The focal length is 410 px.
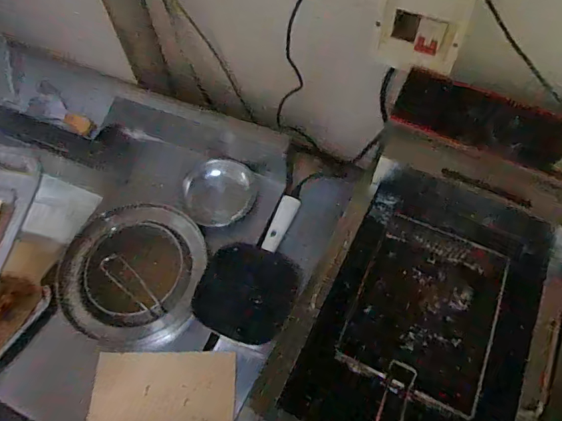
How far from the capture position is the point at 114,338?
0.821m

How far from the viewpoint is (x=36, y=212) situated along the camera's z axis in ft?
3.494

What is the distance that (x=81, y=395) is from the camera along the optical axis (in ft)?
2.546

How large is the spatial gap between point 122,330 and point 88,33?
699 millimetres

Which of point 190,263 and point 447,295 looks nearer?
point 447,295

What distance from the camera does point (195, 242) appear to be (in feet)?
2.984

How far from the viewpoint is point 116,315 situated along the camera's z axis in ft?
2.745

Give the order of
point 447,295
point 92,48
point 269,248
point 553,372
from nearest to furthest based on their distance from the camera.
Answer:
point 553,372
point 447,295
point 269,248
point 92,48

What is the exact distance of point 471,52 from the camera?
1.899 feet

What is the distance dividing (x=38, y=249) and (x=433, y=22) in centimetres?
108.8

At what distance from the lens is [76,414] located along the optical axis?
0.760 meters

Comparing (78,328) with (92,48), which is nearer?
(78,328)

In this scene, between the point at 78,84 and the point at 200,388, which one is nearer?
the point at 200,388

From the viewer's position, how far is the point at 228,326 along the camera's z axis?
823 millimetres

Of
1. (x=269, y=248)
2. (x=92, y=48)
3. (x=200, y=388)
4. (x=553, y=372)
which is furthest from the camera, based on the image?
(x=92, y=48)

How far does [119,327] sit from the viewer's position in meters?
0.828

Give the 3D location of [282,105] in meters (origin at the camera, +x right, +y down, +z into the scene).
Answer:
(0.004, -0.233, 0.903)

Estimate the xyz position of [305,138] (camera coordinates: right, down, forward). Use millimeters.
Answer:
(55, -163, 920)

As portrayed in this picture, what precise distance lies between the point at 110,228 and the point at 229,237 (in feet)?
0.873

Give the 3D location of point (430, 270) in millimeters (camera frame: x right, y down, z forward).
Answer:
(244, 98, 672)

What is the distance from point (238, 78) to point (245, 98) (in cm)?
5.4

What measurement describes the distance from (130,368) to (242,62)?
71.0cm

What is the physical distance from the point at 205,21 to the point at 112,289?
611 millimetres
